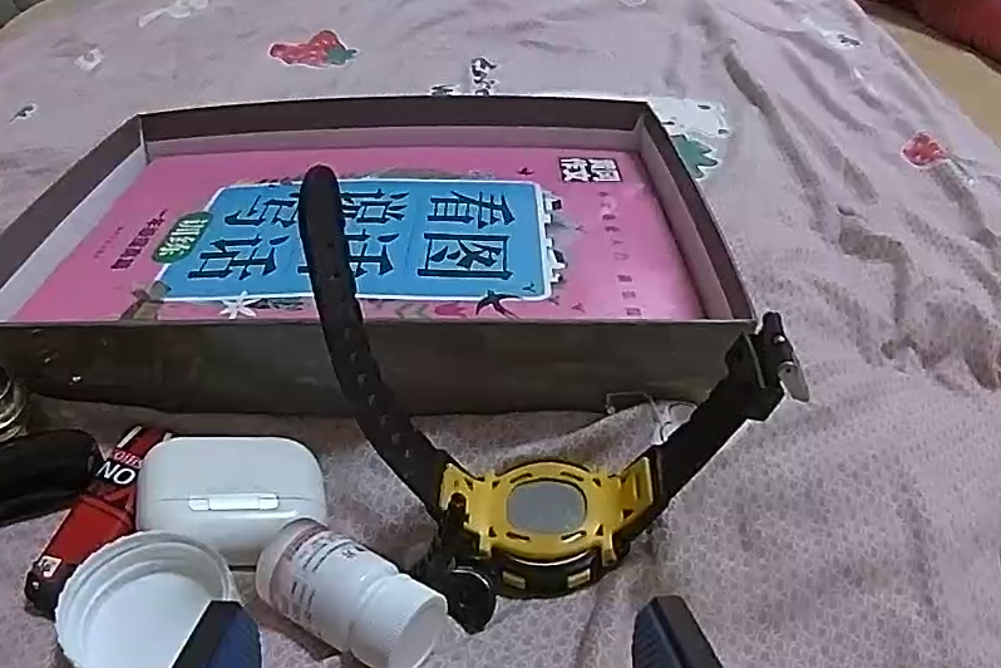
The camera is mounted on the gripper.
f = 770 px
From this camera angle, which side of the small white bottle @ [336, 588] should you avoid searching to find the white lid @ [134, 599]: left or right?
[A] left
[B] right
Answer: [B]
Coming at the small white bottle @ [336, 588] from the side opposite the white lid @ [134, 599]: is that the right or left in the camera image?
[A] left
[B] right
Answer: [B]
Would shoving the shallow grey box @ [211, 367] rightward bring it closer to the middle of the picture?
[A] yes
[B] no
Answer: [A]
